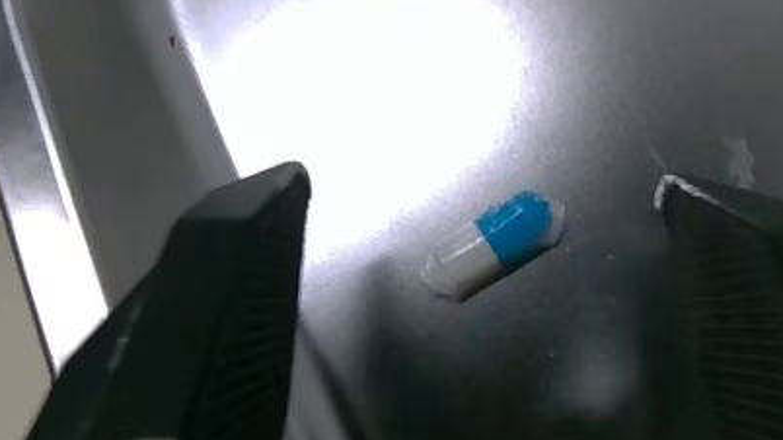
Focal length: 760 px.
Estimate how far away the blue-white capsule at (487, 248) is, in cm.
12.4
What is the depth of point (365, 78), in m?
0.135
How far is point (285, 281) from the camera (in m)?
0.092
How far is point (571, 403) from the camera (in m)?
0.115
